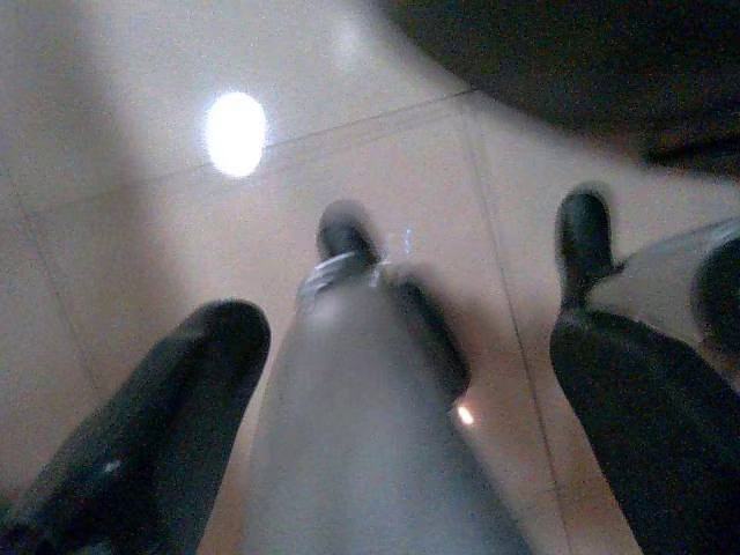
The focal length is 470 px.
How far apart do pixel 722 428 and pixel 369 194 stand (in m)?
0.532

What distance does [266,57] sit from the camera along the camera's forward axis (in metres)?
0.546

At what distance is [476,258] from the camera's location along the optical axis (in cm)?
59.7

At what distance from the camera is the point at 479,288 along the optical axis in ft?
1.974

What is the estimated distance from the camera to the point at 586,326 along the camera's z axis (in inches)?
3.56

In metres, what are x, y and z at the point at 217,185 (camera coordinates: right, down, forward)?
(-0.188, -0.110, 0.569)

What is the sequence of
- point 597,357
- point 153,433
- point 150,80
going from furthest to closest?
1. point 150,80
2. point 597,357
3. point 153,433

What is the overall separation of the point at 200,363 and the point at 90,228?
592mm

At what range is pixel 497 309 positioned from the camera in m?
0.605

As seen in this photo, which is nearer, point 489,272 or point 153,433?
point 153,433

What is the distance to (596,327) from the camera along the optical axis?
0.087m

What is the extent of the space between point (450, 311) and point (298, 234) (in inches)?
8.44

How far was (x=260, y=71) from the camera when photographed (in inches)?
21.60

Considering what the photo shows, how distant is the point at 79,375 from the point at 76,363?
0.015 meters

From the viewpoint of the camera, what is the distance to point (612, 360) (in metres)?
0.082

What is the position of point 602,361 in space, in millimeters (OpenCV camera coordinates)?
(41, 15, 85)

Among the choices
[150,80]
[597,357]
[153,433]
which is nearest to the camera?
[153,433]

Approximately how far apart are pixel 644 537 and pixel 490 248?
537 mm

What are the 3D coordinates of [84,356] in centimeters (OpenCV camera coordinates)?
(-36.0, 10.0, 58.4)

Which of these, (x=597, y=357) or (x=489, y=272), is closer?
(x=597, y=357)

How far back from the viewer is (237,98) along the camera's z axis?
1.817 feet

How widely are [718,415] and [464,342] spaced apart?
55.8 centimetres

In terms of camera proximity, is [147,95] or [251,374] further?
[147,95]
